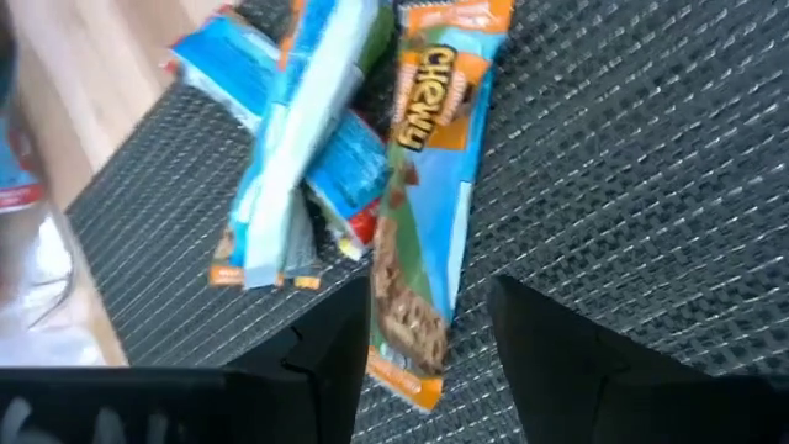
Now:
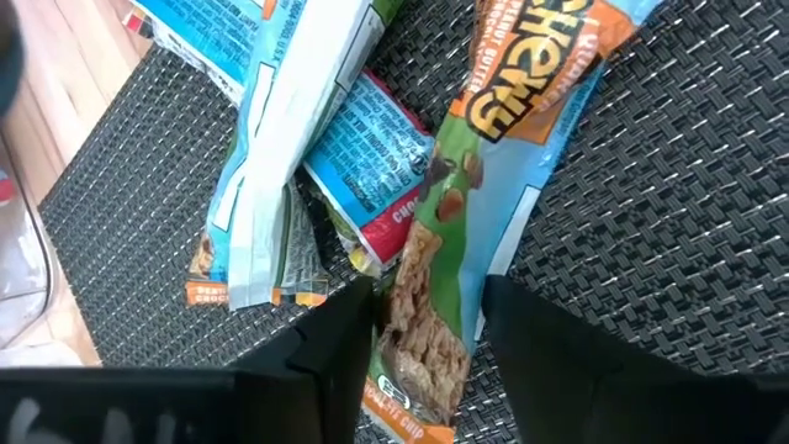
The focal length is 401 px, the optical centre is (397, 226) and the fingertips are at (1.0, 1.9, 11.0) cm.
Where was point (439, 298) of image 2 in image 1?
[410, 273]
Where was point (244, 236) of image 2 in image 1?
[259, 229]
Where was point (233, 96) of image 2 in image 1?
[246, 122]
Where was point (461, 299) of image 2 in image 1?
[428, 272]
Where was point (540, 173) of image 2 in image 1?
[468, 170]
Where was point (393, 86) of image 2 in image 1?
[369, 115]
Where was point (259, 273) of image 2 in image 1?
[269, 258]
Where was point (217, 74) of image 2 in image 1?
[237, 107]
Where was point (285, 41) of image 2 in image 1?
[294, 87]
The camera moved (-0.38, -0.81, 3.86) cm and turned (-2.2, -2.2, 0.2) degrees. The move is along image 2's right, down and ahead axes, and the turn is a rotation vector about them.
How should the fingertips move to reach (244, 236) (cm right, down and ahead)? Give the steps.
Same point in image 1: (259, 229)
Lens distortion: small
With the camera's turn undone = (259, 229) rotated by (2.2, 2.2, -0.2) degrees = (276, 214)
Disparity in x = 276 - 244 = 32 px
Pixels from centre = 276 - 397 = -121 px
Depth = (focal length * move right - pixels from centre * move ahead) / disparity = (401 * (-0.38) - (-121) * 3.86) / 32 = (-152.38 - (-467.06)) / 32 = 314.68 / 32 = 9.8 cm
Right of the camera = (x - centre x) * depth / focal length = (244 - 397) * 9.8 / 401 = -3.7 cm
Down from the camera = (y - centre y) * depth / focal length = (236 - 226) * 9.8 / 401 = 0.2 cm
Offset = (right, down, depth) - fingertips = (-3.7, 0.2, 9.8) - (1.0, 1.9, 11.0) = (-4.7, -1.7, -1.2) cm
Would closing now pinch that exact spot? no
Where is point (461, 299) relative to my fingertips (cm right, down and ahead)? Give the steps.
Same point in image 1: (428, 272)
Lens distortion: small
With the camera's turn undone = (428, 272) rotated by (2.2, 2.2, -0.2) degrees = (444, 256)
Disparity in y = 256 - 299 = -43 px
Pixels from centre = 256 - 226 = 30 px
Depth = (focal length * move down - pixels from centre * move ahead) / disparity = (401 * (-0.81) - 30 * 3.86) / (-43) = (-324.81 - 115.8) / (-43) = -440.61 / (-43) = 10.2 cm
Right of the camera = (x - centre x) * depth / focal length = (461 - 397) * 10.2 / 401 = 1.6 cm
Down from the camera = (y - centre y) * depth / focal length = (299 - 226) * 10.2 / 401 = 1.9 cm
Offset = (right, down, depth) - fingertips = (1.6, 1.9, 10.2) - (1.0, 1.9, 11.0) = (0.6, 0.0, -0.8) cm
Would closing now pinch that exact spot? yes
